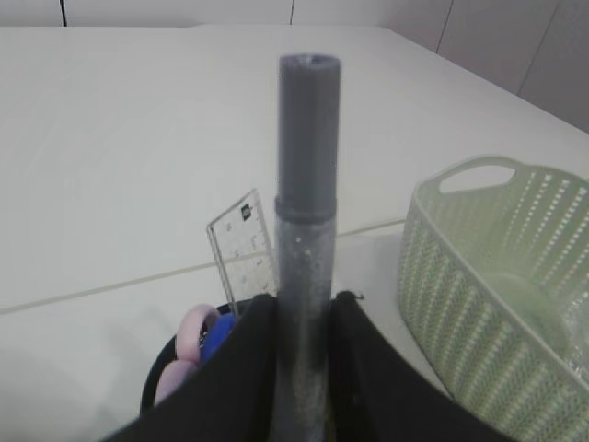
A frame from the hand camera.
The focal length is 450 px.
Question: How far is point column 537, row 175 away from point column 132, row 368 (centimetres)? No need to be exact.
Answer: approximately 29 centimetres

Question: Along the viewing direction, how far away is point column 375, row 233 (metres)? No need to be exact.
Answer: approximately 0.38 metres

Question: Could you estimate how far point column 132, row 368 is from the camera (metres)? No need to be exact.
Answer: approximately 0.26 metres

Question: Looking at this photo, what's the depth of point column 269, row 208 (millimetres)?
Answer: approximately 390 millimetres

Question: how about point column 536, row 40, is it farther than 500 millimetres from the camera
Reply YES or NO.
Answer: YES

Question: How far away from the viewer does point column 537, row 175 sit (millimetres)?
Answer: approximately 323 millimetres

